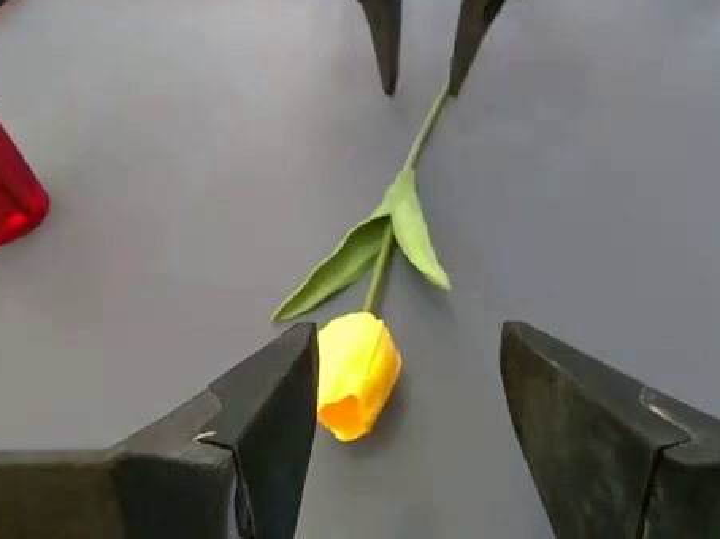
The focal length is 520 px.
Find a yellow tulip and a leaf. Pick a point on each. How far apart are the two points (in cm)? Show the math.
Yellow tulip: pixel (359, 355), depth ≈ 18.7 cm
Leaf: pixel (348, 262), depth ≈ 25.7 cm
Offset in the image plane ≈ 3.4 cm
Depth offset = 25.7 - 18.7 = 7.0 cm
Straight-line distance = √(offset in the image plane² + depth offset²) = √(3.4² + 7.0²) = 7.8 cm
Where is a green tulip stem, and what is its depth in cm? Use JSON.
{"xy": [373, 298], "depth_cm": 24.4}
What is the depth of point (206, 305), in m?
0.24
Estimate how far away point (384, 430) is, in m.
0.20
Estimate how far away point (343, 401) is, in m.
0.18
